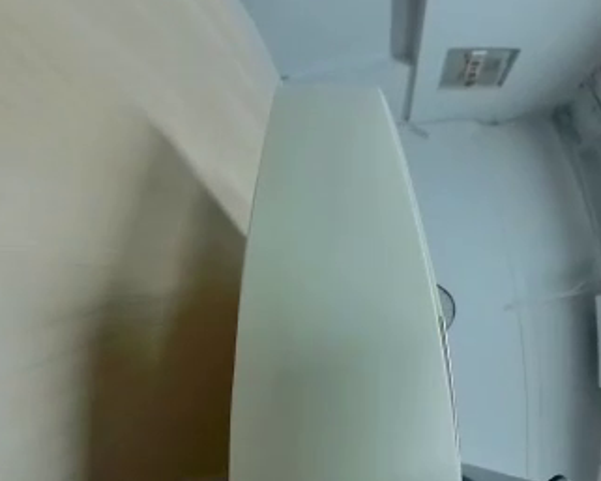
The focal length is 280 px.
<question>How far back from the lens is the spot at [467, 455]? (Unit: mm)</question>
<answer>approx. 1765 mm</answer>
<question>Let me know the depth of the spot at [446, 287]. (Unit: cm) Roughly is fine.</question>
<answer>approx. 216 cm</answer>
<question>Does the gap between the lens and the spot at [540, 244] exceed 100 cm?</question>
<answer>yes</answer>
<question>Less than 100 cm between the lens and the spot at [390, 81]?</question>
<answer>no</answer>
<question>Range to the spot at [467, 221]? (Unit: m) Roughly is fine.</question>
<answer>approx. 2.23 m</answer>
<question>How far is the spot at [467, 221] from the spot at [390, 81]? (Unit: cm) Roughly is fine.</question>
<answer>approx. 127 cm</answer>
